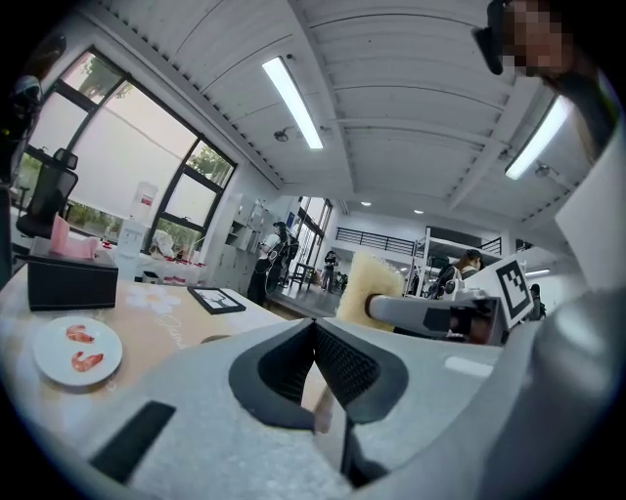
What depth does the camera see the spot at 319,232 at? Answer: 13.6 ft
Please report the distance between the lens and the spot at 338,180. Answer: 9.9 ft
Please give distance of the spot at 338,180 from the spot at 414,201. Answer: 5.3 ft
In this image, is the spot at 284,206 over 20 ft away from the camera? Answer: no
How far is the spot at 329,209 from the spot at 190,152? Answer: 11.6 ft
